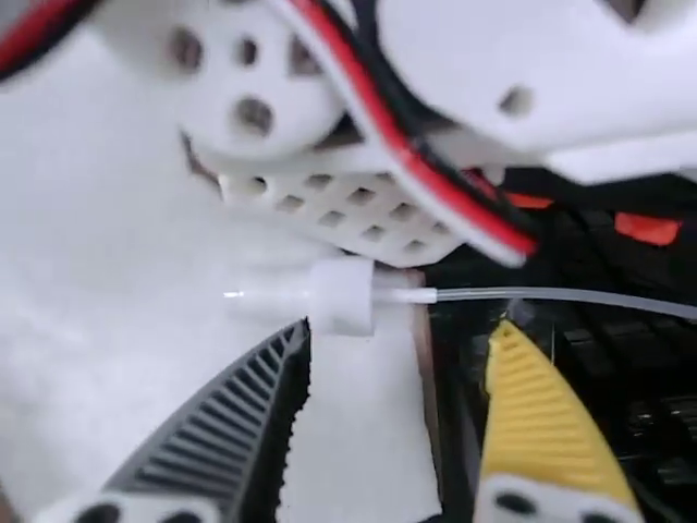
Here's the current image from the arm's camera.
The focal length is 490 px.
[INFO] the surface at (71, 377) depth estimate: 17 centimeters
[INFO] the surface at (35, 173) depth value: 15 centimeters
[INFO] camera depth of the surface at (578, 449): 9 centimeters
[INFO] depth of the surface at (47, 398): 18 centimeters
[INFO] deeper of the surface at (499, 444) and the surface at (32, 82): The surface at (32, 82)
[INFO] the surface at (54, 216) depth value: 15 centimeters
